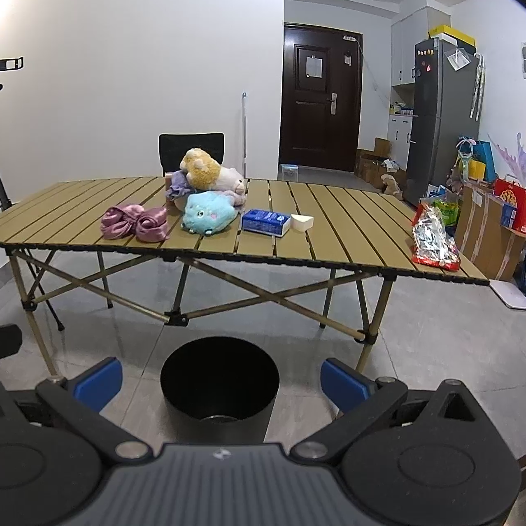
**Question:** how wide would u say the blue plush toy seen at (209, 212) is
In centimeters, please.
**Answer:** Approx. 8.7 cm

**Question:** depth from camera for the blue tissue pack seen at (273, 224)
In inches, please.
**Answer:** Approx. 19.5 in

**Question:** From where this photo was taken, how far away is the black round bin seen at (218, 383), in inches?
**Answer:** Approx. 26.3 in

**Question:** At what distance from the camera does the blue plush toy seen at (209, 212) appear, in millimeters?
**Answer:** Approx. 496 mm

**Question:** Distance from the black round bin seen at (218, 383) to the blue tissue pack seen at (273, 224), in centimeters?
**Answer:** Approx. 37.7 cm

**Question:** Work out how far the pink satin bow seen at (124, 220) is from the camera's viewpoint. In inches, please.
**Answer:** Approx. 19.3 in

